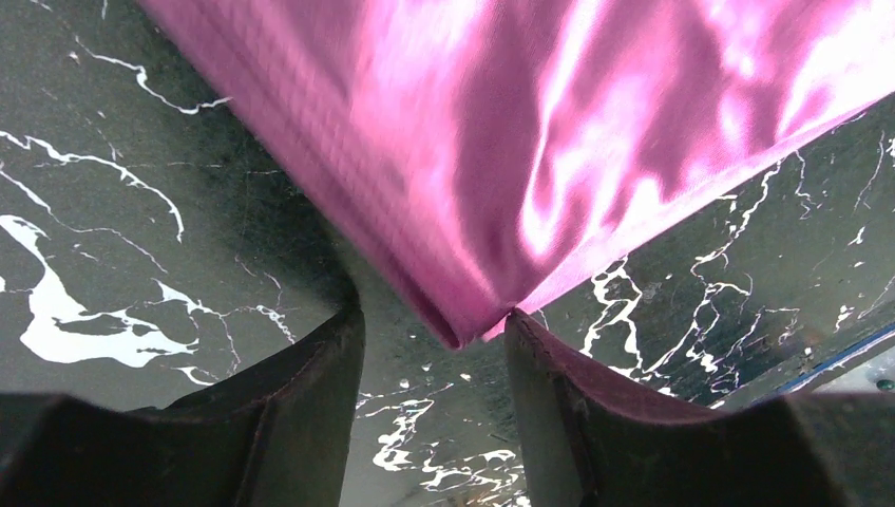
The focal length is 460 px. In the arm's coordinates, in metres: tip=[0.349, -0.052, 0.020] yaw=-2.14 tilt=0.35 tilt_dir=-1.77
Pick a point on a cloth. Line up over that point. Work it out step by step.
Cloth: at (501, 132)
Where the gripper would land: (431, 312)
Error right in the image ≈ 0.018 m
Error up in the image ≈ 0.061 m
Image right, in the arm's axes = (cos(yaw), sin(yaw)) = (cos(-2.14), sin(-2.14)) = (-0.539, -0.842)
Image up, in the arm's axes = (-sin(yaw), cos(yaw)) = (0.842, -0.539)
Move = error right × image right + error up × image up = 0.018 × (-0.539, -0.842) + 0.061 × (0.842, -0.539) = (0.042, -0.048) m
Goal = tip + move = (0.349, -0.052) + (0.042, -0.048) = (0.391, -0.100) m
Length of the move = √(0.042² + (-0.048)²) = 0.064 m
Already lined up (within 0.02 m)? 0.064 ≥ 0.02, so no
